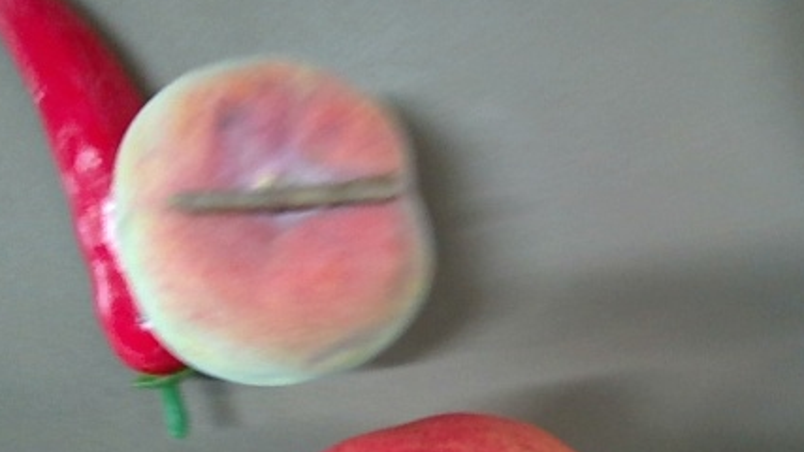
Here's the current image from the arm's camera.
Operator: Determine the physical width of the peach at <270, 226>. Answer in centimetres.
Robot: Roughly 7.0 centimetres.
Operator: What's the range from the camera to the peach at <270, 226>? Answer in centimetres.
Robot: Roughly 16.2 centimetres.
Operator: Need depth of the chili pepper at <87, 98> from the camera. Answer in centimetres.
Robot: Roughly 20.8 centimetres.
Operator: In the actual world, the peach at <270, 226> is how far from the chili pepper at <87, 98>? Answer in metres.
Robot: Roughly 0.091 metres.
